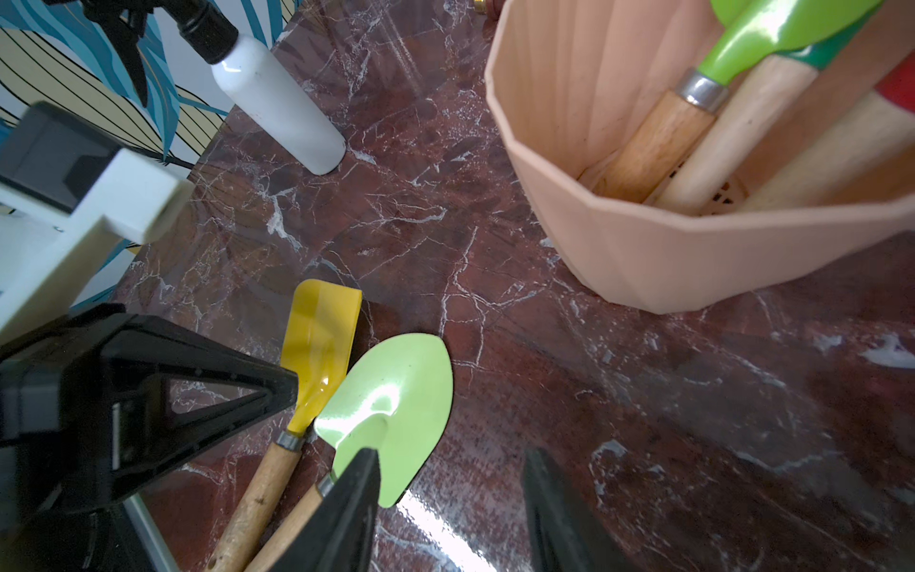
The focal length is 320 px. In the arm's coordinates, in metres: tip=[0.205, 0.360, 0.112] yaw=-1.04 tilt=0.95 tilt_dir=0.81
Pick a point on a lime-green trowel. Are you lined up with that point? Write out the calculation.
Lime-green trowel: at (386, 412)
Spot straight below the gripper: (516, 454)
Error right in the picture ~ -0.085 m
Error up in the picture ~ 0.022 m
Picture right, in the arm's axes = (cos(yaw), sin(yaw)) = (cos(-1.04), sin(-1.04)) = (0.506, -0.862)
Picture up, in the arm's axes = (-sin(yaw), cos(yaw)) = (0.862, 0.506)
Move = error right * picture right + error up * picture up = -0.085 * (0.506, -0.862) + 0.022 * (0.862, 0.506) = (-0.024, 0.084) m
Target = tip + move = (0.205, 0.360) + (-0.024, 0.084) = (0.181, 0.444) m
Length of the move = sqrt((-0.024)**2 + 0.084**2) = 0.087 m
Lined up (within 0.02 m)? 0.087 >= 0.02, so no
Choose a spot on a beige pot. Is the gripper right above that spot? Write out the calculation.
Beige pot: at (586, 60)
Spot straight below the gripper: (516, 454)
Error right in the picture ~ 0.064 m
Error up in the picture ~ 0.169 m
Picture right, in the arm's axes = (cos(yaw), sin(yaw)) = (cos(-1.04), sin(-1.04)) = (0.506, -0.862)
Picture up, in the arm's axes = (-sin(yaw), cos(yaw)) = (0.862, 0.506)
Move = error right * picture right + error up * picture up = 0.064 * (0.506, -0.862) + 0.169 * (0.862, 0.506) = (0.178, 0.030) m
Target = tip + move = (0.205, 0.360) + (0.178, 0.030) = (0.383, 0.390) m
Length of the move = sqrt(0.178**2 + 0.030**2) = 0.181 m
Lined up (within 0.02 m)? 0.181 >= 0.02, so no
